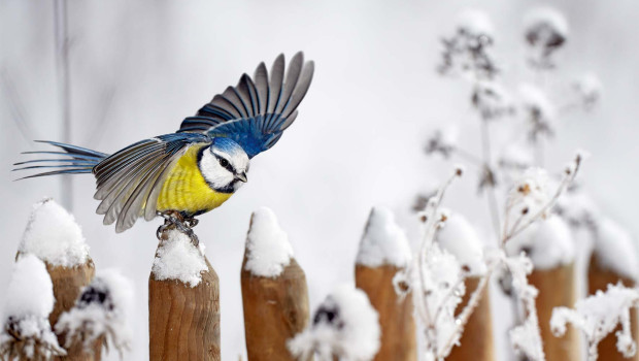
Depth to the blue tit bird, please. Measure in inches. 20.1 inches
